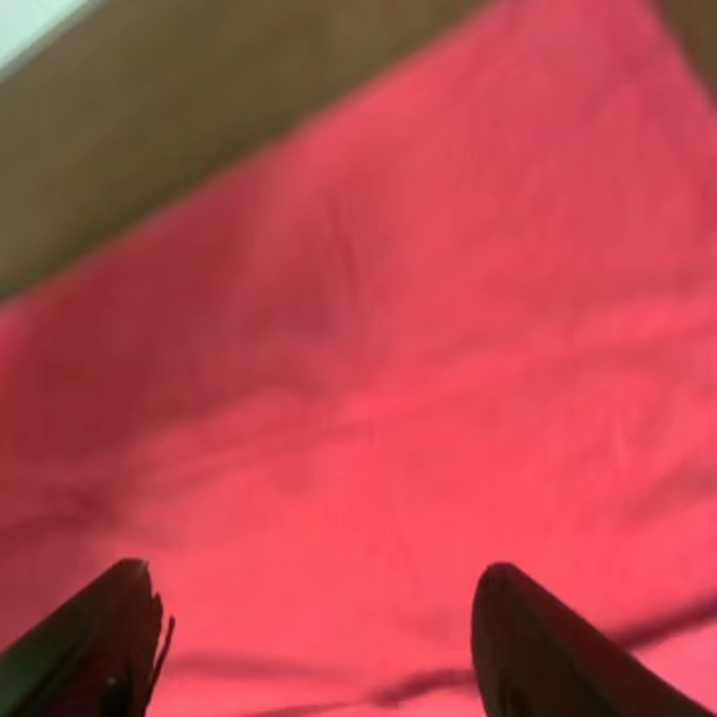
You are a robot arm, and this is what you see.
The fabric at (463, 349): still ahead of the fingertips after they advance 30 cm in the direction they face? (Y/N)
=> N.
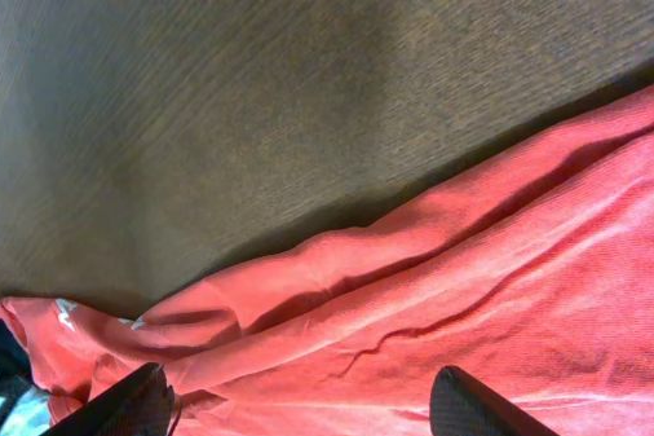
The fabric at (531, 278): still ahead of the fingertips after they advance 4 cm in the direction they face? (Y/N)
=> Y.
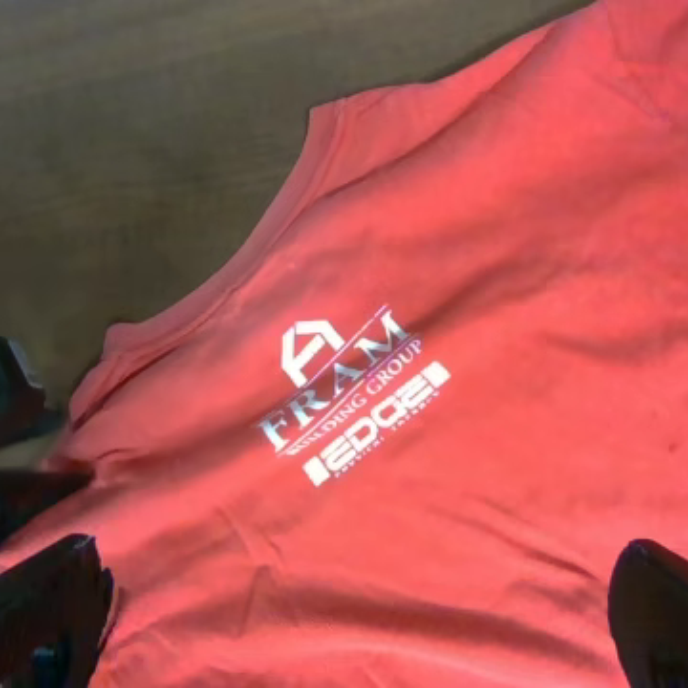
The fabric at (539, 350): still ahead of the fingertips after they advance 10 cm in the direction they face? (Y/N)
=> Y.
